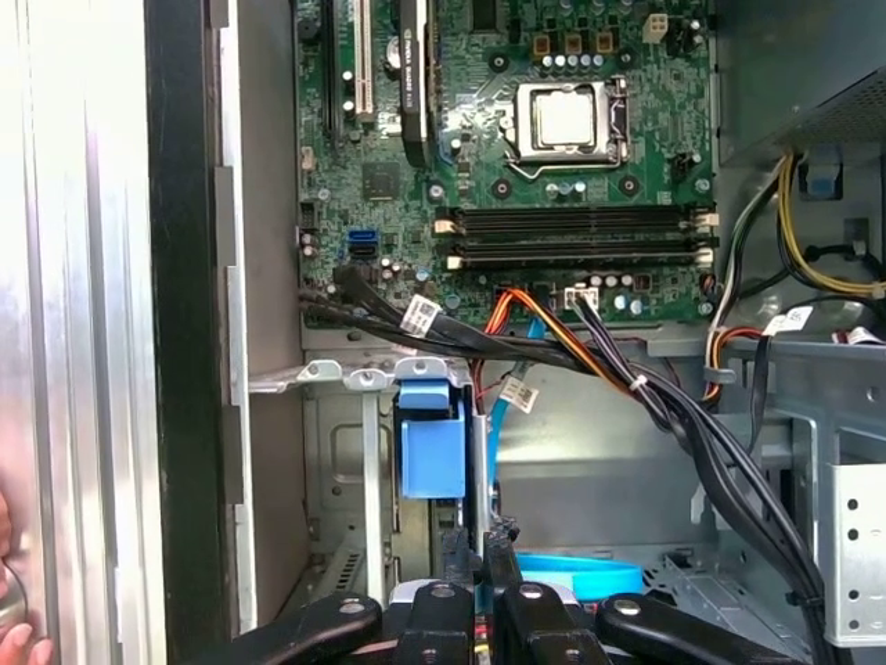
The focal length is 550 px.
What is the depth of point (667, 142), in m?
0.323
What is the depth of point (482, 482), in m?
0.197
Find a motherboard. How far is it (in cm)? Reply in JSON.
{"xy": [493, 146], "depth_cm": 32.4}
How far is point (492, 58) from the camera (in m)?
0.323
